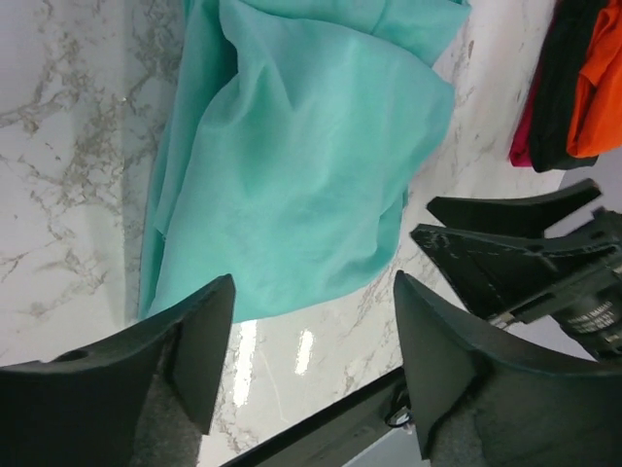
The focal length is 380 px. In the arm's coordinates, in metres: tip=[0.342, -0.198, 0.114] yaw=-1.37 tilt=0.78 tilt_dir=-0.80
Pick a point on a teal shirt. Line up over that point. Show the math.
Teal shirt: pixel (302, 165)
Going straight down, the gripper lands at: (231, 225)
Gap right in the image ≈ 0.040 m
Gap up in the image ≈ 0.026 m
Image right, in the arm's axes = (cos(yaw), sin(yaw)) = (cos(-1.37), sin(-1.37)) = (0.199, -0.980)
Image up, in the arm's axes = (-sin(yaw), cos(yaw)) = (0.980, 0.199)
Move = gap right · image right + gap up · image up = 0.040 · (0.199, -0.980) + 0.026 · (0.980, 0.199) = (0.033, -0.034) m
Goal = tip + move = (0.342, -0.198) + (0.033, -0.034) = (0.375, -0.232) m
Length of the move = √(0.033² + (-0.034)²) = 0.047 m
Lined up to begin with (within 0.02 m)? 0.047 ≥ 0.02, so no
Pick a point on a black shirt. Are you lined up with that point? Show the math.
Black shirt: pixel (559, 97)
Going straight down, the gripper lands at: (231, 225)
Gap right in the image ≈ 0.398 m
Gap up in the image ≈ 0.025 m
Image right, in the arm's axes = (cos(yaw), sin(yaw)) = (cos(-1.37), sin(-1.37)) = (0.199, -0.980)
Image up, in the arm's axes = (-sin(yaw), cos(yaw)) = (0.980, 0.199)
Move = gap right · image right + gap up · image up = 0.398 · (0.199, -0.980) + 0.025 · (0.980, 0.199) = (0.104, -0.385) m
Goal = tip + move = (0.342, -0.198) + (0.104, -0.385) = (0.446, -0.583) m
Length of the move = √(0.104² + (-0.385)²) = 0.399 m
Lined up (within 0.02 m)? 0.399 ≥ 0.02, so no
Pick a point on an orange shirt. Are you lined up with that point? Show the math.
Orange shirt: pixel (602, 88)
Going straight down, the gripper lands at: (231, 225)
Gap right in the image ≈ 0.423 m
Gap up in the image ≈ 0.035 m
Image right, in the arm's axes = (cos(yaw), sin(yaw)) = (cos(-1.37), sin(-1.37)) = (0.199, -0.980)
Image up, in the arm's axes = (-sin(yaw), cos(yaw)) = (0.980, 0.199)
Move = gap right · image right + gap up · image up = 0.423 · (0.199, -0.980) + 0.035 · (0.980, 0.199) = (0.118, -0.408) m
Goal = tip + move = (0.342, -0.198) + (0.118, -0.408) = (0.460, -0.606) m
Length of the move = √(0.118² + (-0.408)²) = 0.425 m
Lined up (within 0.02 m)? 0.425 ≥ 0.02, so no
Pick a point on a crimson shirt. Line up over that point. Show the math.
Crimson shirt: pixel (524, 136)
Going straight down, the gripper lands at: (231, 225)
Gap right in the image ≈ 0.394 m
Gap up in the image ≈ -0.021 m, after correcting for the viewing angle (in raw pixels, the point is above the landing spot)
Image right, in the arm's axes = (cos(yaw), sin(yaw)) = (cos(-1.37), sin(-1.37)) = (0.199, -0.980)
Image up, in the arm's axes = (-sin(yaw), cos(yaw)) = (0.980, 0.199)
Move = gap right · image right + gap up · image up = 0.394 · (0.199, -0.980) + (-0.021) · (0.980, 0.199) = (0.058, -0.390) m
Goal = tip + move = (0.342, -0.198) + (0.058, -0.390) = (0.400, -0.588) m
Length of the move = √(0.058² + (-0.390)²) = 0.394 m
Lined up to begin with (within 0.02 m)? 0.394 ≥ 0.02, so no
